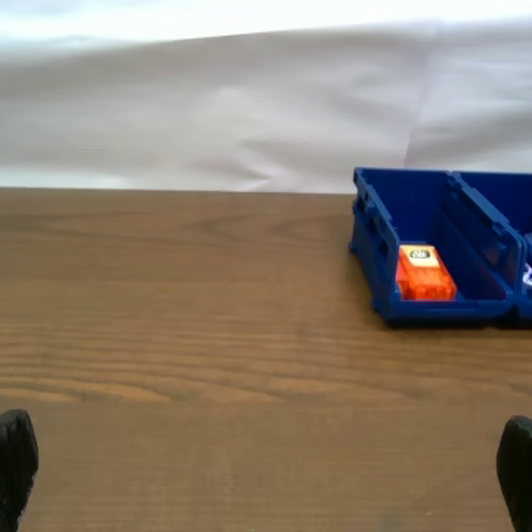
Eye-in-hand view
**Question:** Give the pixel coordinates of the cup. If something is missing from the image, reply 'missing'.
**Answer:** missing

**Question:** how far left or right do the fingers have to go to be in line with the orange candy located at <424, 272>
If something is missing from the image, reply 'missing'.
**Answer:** 0.122 m to the right.

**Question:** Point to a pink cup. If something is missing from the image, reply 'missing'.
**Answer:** missing

